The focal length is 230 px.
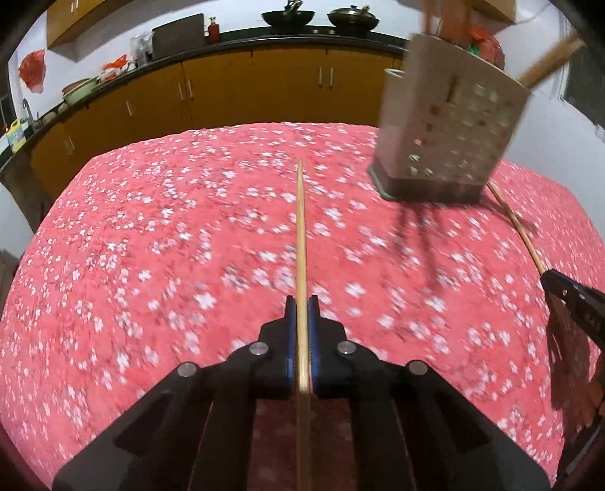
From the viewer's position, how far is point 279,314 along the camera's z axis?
0.419ft

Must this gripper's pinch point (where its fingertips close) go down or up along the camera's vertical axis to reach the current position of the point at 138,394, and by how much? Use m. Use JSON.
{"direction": "down", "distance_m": 0.051}

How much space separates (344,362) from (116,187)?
11.73 inches

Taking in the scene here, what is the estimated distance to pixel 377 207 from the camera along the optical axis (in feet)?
0.614

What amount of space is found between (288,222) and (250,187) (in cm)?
5.7

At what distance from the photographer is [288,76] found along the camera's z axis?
980 mm

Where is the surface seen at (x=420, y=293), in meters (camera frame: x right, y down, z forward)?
(0.078, 0.031, 0.136)

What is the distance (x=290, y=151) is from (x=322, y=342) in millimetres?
215

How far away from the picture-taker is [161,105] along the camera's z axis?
97.3cm

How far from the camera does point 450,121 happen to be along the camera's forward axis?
0.423 feet

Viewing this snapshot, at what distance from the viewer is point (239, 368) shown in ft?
0.208

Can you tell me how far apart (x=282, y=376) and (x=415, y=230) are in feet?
0.509

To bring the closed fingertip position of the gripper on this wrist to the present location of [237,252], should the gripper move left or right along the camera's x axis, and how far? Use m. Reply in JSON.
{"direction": "left", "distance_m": 0.044}

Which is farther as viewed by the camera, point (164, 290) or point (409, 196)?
point (409, 196)

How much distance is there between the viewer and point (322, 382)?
2.39 inches

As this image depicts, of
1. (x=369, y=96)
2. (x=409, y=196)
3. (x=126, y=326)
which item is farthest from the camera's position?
(x=369, y=96)

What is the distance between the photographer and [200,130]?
284 millimetres

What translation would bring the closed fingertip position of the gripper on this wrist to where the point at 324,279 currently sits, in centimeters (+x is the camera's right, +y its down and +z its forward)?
(1.4, -1.4, 1.3)

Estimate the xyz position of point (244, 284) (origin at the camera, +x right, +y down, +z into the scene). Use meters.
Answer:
(-0.035, 0.024, 0.140)

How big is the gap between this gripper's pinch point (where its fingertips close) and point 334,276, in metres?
0.030

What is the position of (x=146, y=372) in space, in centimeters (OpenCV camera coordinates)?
(-9.1, 7.4, 9.8)

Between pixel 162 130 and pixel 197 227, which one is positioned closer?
pixel 197 227

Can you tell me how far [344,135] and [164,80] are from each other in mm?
1260

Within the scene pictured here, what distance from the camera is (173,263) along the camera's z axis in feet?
0.484

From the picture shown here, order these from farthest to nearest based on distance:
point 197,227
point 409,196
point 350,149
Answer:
1. point 350,149
2. point 409,196
3. point 197,227

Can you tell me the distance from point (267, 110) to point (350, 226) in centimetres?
123.1

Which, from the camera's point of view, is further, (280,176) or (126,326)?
(280,176)
